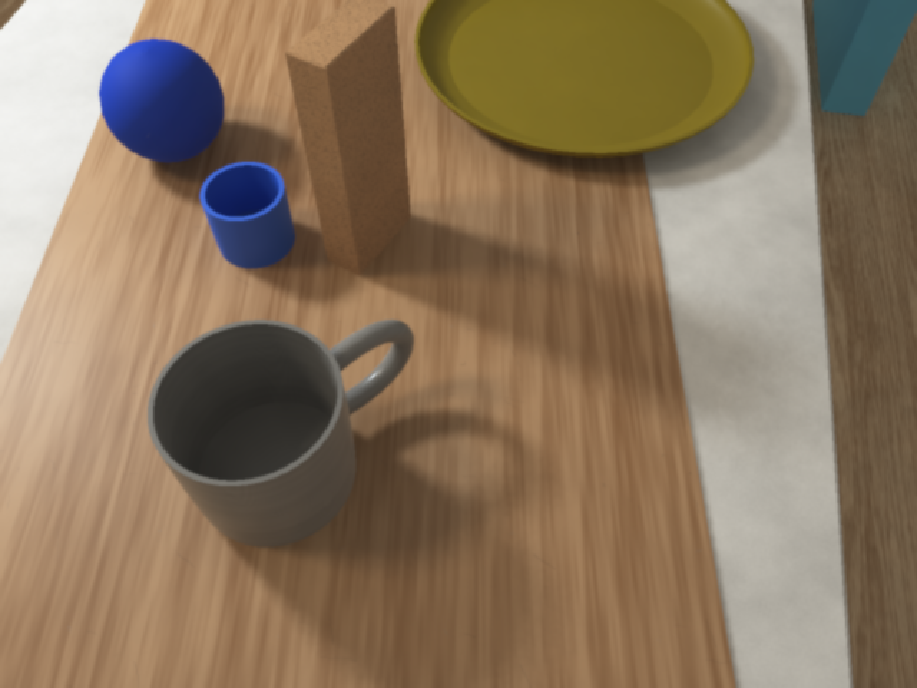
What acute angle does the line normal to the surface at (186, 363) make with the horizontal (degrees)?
approximately 1 deg
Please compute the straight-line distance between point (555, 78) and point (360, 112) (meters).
approximately 0.20 m
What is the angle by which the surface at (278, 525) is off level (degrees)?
approximately 88 deg
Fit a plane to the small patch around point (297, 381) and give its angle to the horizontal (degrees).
approximately 88 deg
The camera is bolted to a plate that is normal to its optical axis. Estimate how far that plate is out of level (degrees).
approximately 35 deg
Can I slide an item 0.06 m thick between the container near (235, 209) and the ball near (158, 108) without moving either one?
no
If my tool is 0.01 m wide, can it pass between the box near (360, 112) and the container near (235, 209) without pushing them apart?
yes
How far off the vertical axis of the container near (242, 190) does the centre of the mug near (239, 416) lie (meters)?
approximately 0.14 m
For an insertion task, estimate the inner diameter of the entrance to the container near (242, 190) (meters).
approximately 0.04 m
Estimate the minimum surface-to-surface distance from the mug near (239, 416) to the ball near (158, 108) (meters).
approximately 0.16 m
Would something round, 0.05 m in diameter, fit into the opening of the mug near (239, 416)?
yes
